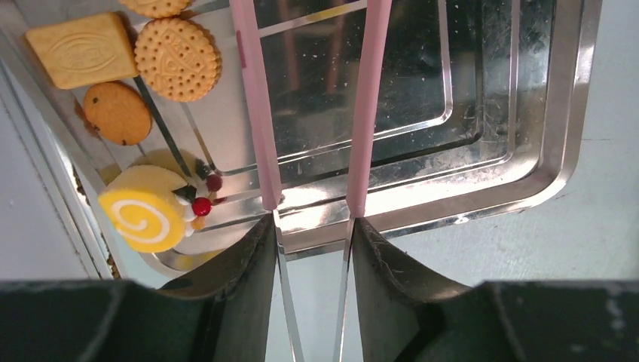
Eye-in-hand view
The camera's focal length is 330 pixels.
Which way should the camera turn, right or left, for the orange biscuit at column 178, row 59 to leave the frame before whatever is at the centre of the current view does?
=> right
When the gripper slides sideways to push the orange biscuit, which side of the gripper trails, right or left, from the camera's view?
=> right
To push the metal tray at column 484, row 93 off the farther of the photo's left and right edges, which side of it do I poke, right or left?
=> right
